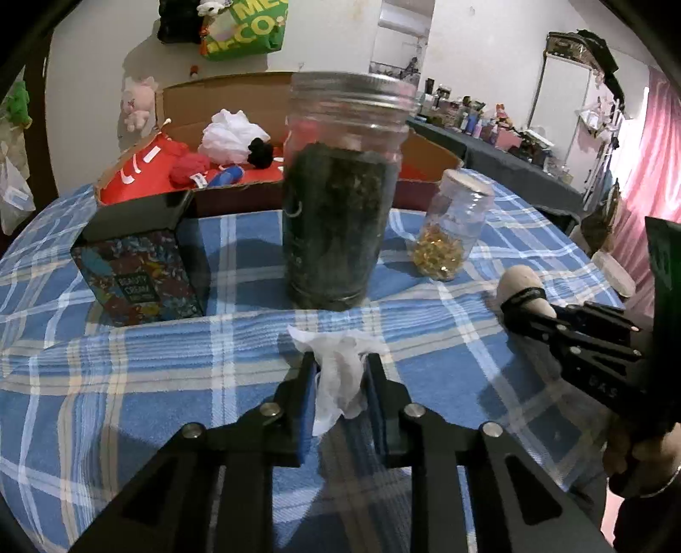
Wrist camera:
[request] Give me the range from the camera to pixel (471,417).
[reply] 11.5 cm
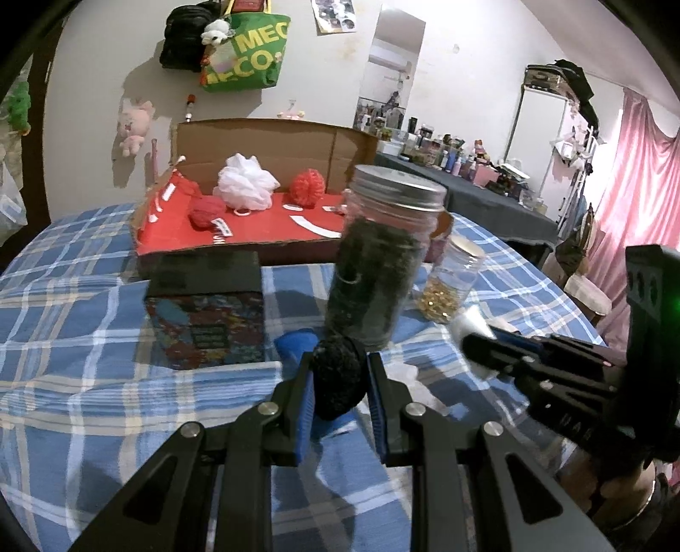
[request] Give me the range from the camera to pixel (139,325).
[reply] 16.0 cm
